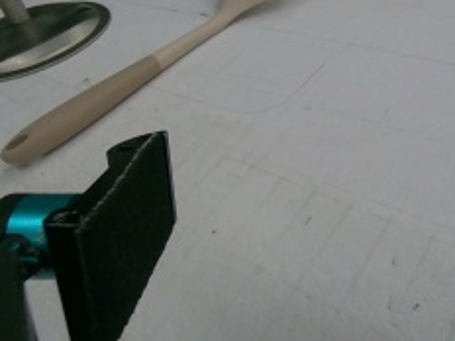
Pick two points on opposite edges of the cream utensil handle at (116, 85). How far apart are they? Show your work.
Real size ≈ 19.3 cm
Edge pixels: (5, 160), (222, 16)
Size in pixels = √((222 - 5)² + (160 - 16)²) = 260 px
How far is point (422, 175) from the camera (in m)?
0.209
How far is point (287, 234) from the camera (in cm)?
19.4
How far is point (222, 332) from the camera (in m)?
0.164
